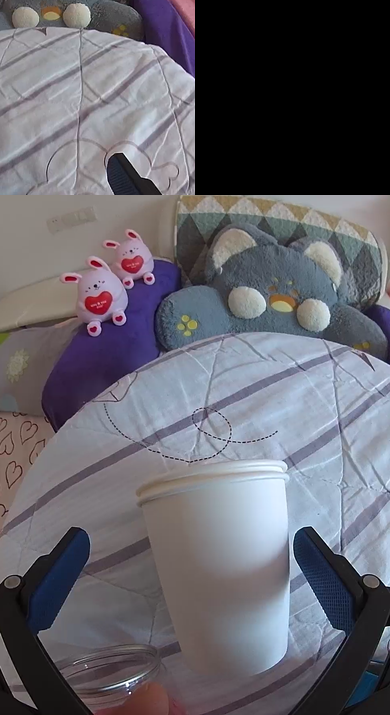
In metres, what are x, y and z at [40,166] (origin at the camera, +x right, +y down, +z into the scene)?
(-0.050, 0.064, 0.197)

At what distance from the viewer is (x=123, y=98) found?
0.841 ft

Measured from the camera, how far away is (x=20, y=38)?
32.5 centimetres

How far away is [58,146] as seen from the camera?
212 mm

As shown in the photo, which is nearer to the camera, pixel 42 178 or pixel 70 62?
pixel 42 178

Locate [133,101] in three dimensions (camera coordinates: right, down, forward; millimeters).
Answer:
(42, 4, 255)

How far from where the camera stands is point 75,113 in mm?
241

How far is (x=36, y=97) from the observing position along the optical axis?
0.818ft

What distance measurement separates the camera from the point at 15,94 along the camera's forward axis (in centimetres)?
25.0

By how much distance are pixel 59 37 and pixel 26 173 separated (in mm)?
212

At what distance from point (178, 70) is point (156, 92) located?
0.061 m

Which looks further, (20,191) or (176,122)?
(176,122)

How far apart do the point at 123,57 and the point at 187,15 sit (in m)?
0.571

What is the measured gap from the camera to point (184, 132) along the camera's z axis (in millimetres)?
233

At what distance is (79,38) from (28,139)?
17.9 cm

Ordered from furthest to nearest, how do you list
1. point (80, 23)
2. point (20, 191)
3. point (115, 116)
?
point (80, 23) > point (115, 116) > point (20, 191)

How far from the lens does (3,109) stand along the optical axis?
0.775ft

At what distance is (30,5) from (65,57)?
1.706ft

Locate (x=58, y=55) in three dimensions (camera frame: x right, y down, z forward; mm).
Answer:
(-52, -56, 299)

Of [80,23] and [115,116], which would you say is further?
[80,23]

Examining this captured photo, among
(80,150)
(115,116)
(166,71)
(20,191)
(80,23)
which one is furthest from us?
(80,23)

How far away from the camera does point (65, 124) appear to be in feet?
0.754

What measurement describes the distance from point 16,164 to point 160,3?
0.738 meters
